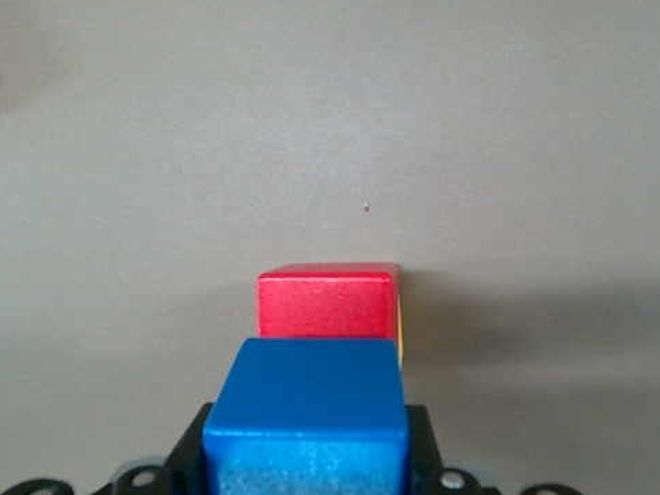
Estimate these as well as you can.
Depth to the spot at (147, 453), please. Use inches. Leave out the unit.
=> 12.3
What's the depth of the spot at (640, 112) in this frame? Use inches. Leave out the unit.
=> 10.1
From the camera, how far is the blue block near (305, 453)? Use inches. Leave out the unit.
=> 4.6
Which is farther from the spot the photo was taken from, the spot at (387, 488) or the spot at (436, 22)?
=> spot at (436, 22)
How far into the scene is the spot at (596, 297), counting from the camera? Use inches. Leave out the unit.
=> 10.4
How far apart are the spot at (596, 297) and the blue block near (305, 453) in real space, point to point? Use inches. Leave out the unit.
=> 8.1
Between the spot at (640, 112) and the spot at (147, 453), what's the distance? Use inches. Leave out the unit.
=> 12.8
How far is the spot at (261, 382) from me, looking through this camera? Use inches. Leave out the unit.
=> 5.5
